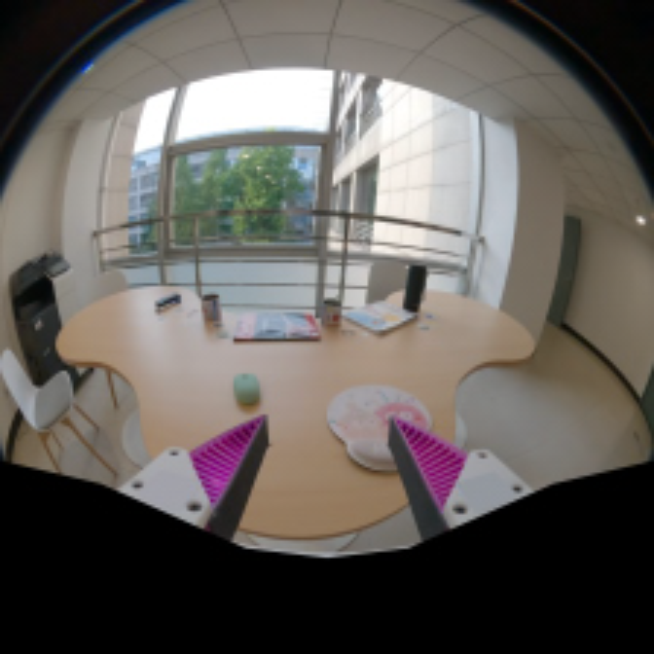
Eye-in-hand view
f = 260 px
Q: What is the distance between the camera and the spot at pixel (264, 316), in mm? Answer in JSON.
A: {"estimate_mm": 922}
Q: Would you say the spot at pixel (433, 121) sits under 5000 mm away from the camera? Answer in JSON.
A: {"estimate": true}
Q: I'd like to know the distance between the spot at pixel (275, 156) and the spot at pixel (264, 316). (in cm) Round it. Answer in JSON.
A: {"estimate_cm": 169}
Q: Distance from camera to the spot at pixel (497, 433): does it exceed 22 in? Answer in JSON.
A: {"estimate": true}
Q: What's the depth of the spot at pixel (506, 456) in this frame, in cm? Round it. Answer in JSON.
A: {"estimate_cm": 115}
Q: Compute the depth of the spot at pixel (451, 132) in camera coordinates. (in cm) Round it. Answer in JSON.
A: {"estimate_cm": 201}
